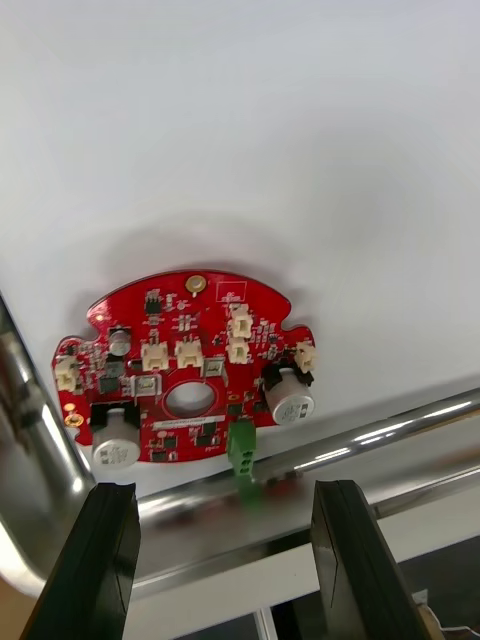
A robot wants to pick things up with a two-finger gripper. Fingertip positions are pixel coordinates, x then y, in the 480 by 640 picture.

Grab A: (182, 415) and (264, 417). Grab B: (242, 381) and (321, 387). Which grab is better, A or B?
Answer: B

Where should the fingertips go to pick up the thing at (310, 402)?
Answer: [[252, 346], [319, 406]]

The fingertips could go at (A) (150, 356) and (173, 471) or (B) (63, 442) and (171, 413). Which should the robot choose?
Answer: B

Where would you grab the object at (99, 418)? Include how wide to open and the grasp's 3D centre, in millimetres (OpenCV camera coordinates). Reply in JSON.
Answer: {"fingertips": [[56, 428], [169, 424]], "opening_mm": 39, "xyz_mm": [-41, 42, 140]}

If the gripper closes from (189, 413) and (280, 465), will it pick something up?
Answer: No

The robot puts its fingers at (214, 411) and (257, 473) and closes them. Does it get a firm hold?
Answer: No

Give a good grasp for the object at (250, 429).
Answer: [[200, 442], [274, 440]]

